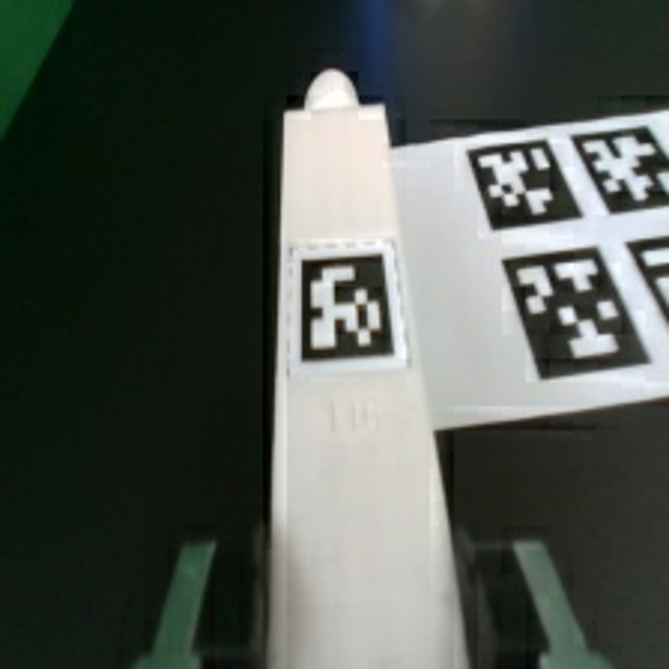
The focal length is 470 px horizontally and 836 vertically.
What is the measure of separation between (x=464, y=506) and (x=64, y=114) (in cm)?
30.6

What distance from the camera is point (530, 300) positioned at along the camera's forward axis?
0.216 m

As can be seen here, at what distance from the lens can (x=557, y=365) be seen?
0.649ft

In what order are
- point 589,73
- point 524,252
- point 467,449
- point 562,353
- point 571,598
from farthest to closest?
point 589,73 → point 524,252 → point 562,353 → point 467,449 → point 571,598

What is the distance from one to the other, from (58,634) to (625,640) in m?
0.181

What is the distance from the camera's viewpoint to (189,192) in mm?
273

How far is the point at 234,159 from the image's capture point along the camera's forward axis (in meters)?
0.288

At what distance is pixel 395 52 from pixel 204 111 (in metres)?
0.139

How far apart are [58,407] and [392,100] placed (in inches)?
8.59

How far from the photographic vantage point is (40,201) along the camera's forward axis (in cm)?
27.7

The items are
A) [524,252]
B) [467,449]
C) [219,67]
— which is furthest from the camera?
[219,67]

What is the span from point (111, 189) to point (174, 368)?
0.108m

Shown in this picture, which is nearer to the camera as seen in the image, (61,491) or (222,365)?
(61,491)

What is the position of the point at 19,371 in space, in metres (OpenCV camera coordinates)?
(-0.144, 0.011, 0.213)

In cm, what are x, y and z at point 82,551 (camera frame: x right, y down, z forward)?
(-9.2, 4.4, 16.9)

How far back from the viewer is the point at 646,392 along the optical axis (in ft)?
0.620

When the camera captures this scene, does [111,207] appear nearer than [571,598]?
No

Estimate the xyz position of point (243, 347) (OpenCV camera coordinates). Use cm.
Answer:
(-4.3, 0.5, 21.2)

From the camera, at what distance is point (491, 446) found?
0.593 ft

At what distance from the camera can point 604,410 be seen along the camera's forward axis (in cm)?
18.6

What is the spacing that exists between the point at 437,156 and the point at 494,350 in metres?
0.096

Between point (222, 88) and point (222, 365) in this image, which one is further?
point (222, 88)

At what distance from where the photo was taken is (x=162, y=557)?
167mm
